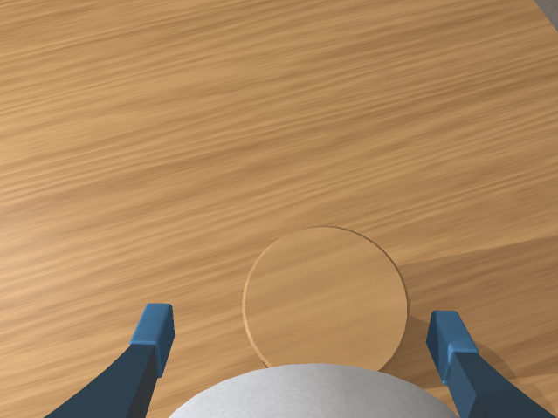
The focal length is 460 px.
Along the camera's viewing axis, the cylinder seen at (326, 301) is 0.150 m out.
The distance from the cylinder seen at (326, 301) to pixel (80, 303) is 0.141 m.
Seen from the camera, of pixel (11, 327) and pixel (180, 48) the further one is pixel (180, 48).
